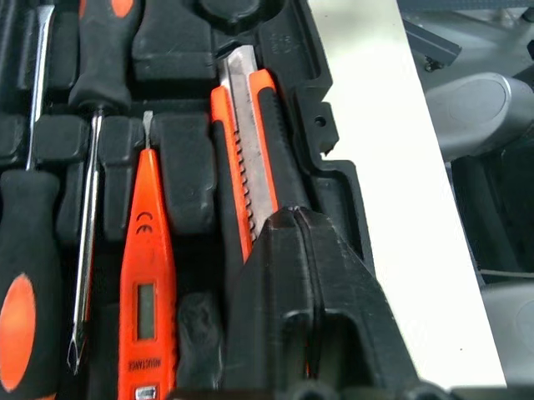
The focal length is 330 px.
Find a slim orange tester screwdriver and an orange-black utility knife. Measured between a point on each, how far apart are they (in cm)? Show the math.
Slim orange tester screwdriver: pixel (144, 250), depth ≈ 10.9 cm
Orange-black utility knife: pixel (250, 134), depth ≈ 13.1 cm
Gap in the image plane ≈ 5.5 cm
Depth gap = 13.1 − 10.9 = 2.2 cm
Distance = √(gap in the image plane² + depth gap²) = √(5.5² + 2.2²) = 5.9 cm
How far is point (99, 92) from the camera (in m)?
0.127
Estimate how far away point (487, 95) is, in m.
0.346
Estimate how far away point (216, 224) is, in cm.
12.1
